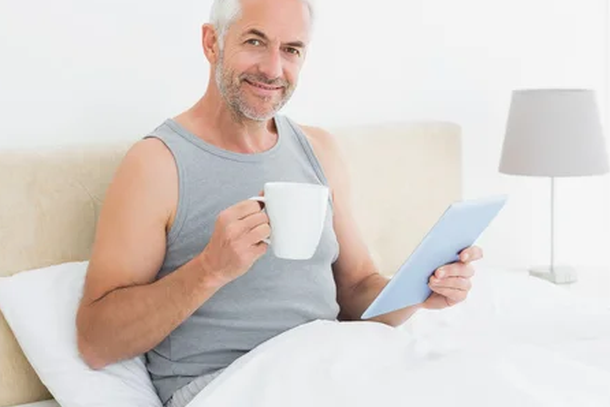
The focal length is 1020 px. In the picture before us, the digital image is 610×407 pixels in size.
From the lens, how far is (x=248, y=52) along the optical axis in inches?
70.6

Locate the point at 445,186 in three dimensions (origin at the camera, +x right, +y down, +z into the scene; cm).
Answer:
(38, -5, 274)

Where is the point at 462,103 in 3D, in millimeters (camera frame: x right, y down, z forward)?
(464, -295, 2984)

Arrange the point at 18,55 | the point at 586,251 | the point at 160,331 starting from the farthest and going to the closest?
the point at 586,251
the point at 18,55
the point at 160,331

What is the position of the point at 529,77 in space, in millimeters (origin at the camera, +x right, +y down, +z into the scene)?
(704, -396, 3175)

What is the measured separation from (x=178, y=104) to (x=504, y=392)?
1195mm

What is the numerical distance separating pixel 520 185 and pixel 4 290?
6.17 ft

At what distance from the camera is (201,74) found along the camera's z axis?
2.31 metres

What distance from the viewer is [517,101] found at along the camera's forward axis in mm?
2799

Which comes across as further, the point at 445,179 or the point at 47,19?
the point at 445,179

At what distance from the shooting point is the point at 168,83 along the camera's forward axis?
2.26 meters

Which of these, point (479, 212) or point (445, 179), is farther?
point (445, 179)

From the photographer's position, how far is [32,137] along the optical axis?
2055mm

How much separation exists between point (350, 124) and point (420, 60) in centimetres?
33

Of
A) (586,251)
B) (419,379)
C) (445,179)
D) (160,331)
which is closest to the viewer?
(419,379)

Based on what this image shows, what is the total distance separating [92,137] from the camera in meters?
2.15

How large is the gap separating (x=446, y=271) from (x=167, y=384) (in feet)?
1.71

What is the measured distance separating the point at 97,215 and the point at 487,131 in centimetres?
151

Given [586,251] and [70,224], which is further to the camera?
[586,251]

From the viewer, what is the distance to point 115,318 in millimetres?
1649

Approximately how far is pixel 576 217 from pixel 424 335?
1896 mm

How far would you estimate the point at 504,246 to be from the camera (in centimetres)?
319

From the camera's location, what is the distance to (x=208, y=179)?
1787 mm
